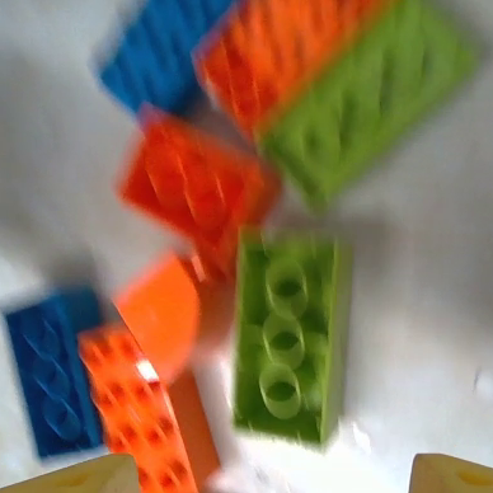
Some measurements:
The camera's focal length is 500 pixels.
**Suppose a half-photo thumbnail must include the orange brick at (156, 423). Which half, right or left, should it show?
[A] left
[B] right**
[A]

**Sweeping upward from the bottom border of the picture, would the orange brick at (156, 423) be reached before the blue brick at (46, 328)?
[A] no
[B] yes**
[B]

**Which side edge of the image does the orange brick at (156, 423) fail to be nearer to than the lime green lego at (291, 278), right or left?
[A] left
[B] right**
[B]

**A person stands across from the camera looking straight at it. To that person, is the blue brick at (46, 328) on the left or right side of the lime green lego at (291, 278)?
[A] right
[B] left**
[A]

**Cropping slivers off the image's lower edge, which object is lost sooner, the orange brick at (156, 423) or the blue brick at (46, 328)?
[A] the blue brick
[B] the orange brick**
[B]

